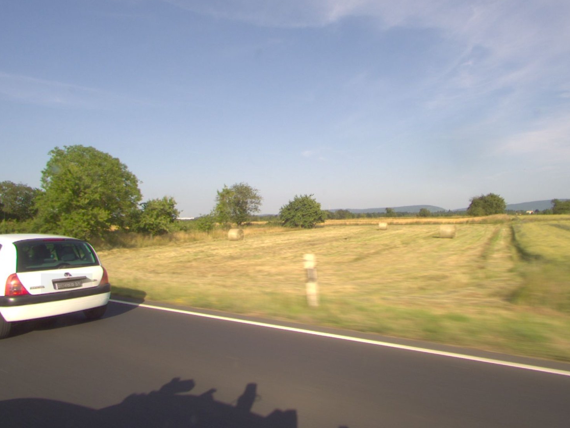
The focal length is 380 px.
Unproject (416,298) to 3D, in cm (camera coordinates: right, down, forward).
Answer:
(329, 205, 948)

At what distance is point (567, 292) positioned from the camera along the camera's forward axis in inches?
311

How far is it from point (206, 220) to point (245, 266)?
108 ft

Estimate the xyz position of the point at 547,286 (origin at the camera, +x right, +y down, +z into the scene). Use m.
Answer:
(5.52, 1.46, 7.91)

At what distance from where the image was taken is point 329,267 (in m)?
17.3

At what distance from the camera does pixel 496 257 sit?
2076 centimetres

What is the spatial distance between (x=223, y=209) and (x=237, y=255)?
30505 millimetres

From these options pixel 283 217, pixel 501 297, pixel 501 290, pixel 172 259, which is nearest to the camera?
pixel 501 297

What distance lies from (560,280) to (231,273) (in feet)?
38.0

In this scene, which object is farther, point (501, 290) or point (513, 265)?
point (513, 265)

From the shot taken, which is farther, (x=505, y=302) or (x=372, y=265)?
(x=372, y=265)

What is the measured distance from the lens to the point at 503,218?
243 feet

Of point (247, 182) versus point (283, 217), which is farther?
point (283, 217)

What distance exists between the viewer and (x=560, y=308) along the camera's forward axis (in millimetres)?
7559

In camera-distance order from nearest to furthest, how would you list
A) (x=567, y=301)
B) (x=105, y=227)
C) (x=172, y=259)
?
(x=567, y=301)
(x=172, y=259)
(x=105, y=227)

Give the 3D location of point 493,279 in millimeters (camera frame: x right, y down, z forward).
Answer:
(6696, 2002, 12090)

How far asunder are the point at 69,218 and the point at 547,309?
101 ft

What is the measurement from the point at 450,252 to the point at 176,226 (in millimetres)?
34481

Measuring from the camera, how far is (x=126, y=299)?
5674 millimetres

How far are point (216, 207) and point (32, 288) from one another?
50491 mm

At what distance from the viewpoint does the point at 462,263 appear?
18374mm

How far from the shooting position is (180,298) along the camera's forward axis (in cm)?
796

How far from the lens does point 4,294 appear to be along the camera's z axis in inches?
198
